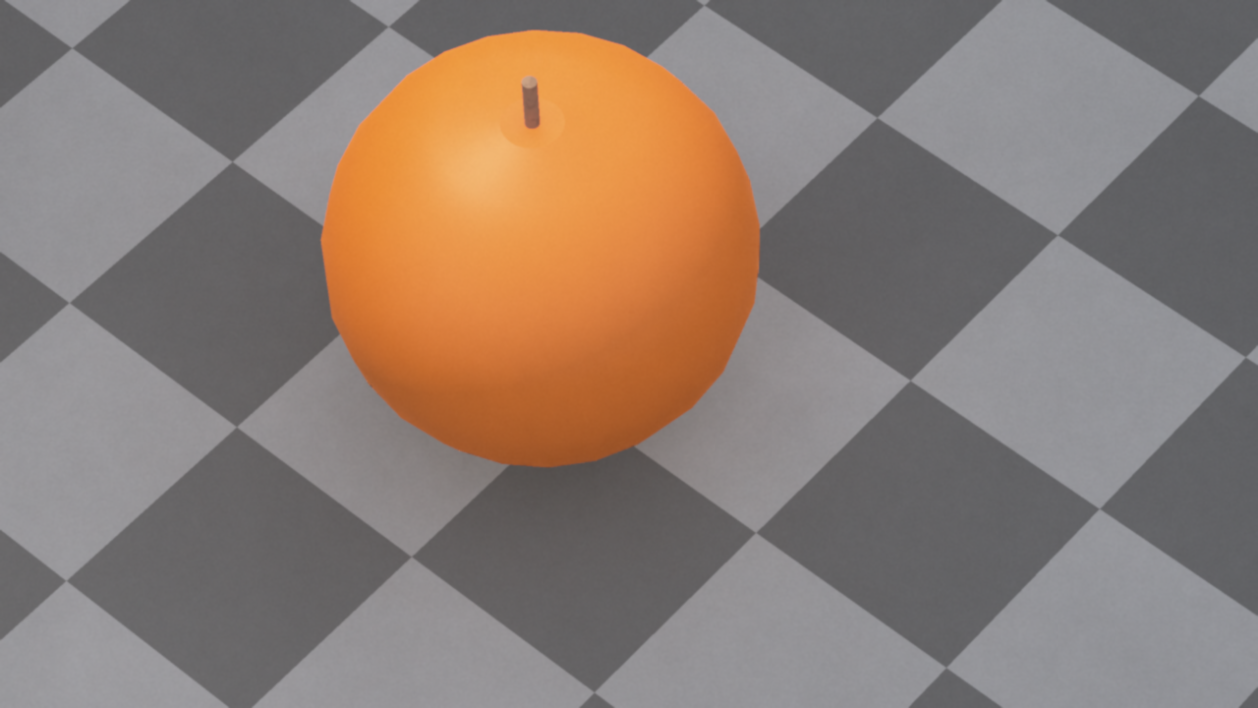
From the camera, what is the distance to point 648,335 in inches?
27.34

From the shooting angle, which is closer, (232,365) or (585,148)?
(585,148)

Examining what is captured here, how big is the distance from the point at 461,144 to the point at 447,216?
0.041 feet

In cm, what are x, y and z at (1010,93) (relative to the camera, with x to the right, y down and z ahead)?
(6.7, -4.6, 78.1)

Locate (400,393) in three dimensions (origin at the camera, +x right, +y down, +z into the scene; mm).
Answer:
(-37, 6, 708)

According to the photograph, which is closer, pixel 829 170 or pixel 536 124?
pixel 536 124

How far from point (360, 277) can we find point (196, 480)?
5.7 centimetres

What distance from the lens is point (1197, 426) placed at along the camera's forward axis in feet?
2.422

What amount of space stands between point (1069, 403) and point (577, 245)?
101 millimetres

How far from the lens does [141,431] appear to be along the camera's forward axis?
0.743m

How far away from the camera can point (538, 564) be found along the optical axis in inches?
28.57

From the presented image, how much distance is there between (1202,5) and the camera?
2.596ft

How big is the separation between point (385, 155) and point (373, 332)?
0.092ft

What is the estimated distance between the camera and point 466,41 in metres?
0.791

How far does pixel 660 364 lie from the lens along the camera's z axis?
27.53 inches

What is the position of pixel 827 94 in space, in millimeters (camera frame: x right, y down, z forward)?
(35, -46, 782)

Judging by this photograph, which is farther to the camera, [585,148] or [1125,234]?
[1125,234]

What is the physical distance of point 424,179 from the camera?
695mm

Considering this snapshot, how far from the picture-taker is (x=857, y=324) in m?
0.752

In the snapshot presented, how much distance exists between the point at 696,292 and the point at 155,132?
0.423ft

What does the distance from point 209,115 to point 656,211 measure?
0.121m
